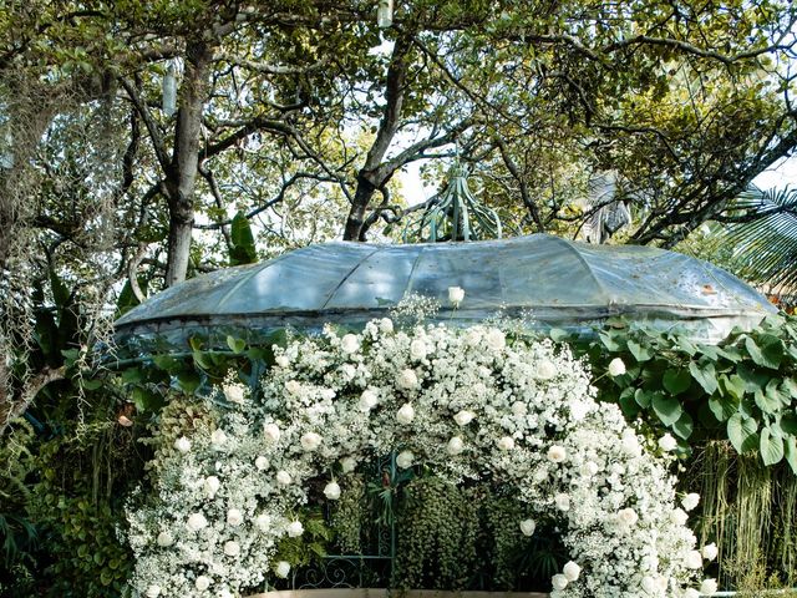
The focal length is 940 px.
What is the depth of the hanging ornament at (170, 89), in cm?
657.8
